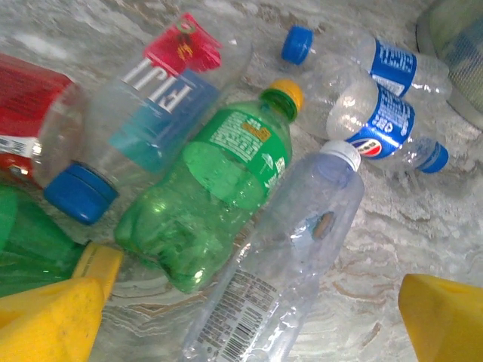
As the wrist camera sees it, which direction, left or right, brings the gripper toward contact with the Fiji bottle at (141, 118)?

left

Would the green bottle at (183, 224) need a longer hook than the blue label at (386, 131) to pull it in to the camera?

no

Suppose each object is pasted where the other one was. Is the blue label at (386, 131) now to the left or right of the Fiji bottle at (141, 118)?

left

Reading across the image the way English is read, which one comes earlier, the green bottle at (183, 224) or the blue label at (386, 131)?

the green bottle

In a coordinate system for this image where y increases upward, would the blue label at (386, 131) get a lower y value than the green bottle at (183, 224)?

no

